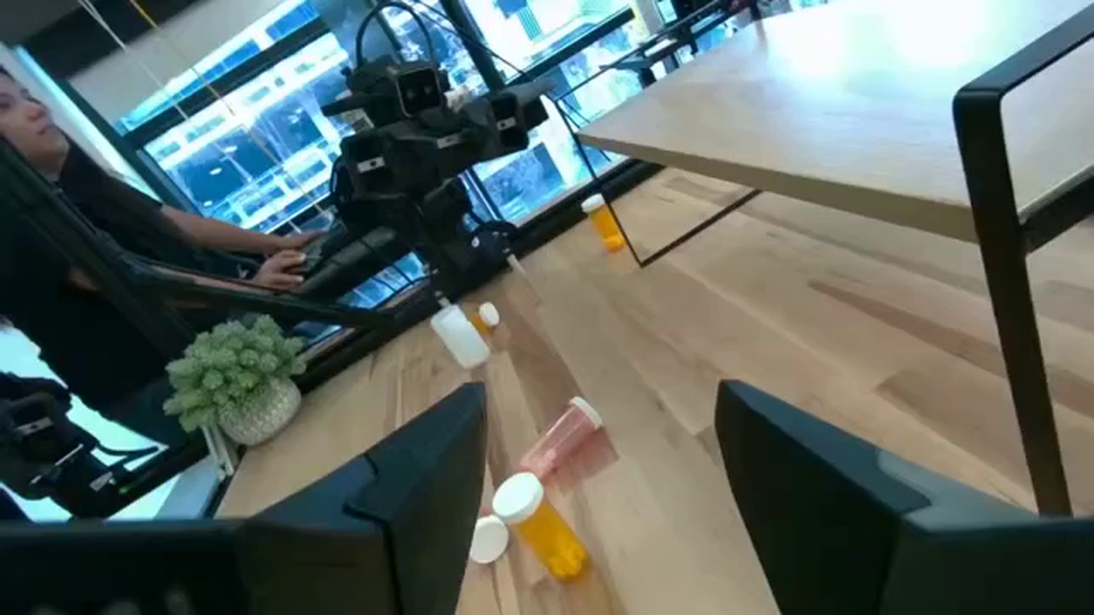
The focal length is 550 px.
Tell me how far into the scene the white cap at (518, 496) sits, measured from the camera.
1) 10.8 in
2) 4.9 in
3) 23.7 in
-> 1
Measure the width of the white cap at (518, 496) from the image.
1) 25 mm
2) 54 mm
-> 1
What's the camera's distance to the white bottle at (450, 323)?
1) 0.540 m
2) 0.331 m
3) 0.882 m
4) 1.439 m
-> 1
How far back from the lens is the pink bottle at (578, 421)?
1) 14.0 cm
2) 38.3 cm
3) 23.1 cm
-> 2
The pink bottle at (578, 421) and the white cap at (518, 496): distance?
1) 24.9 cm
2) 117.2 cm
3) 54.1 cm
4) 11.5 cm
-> 4
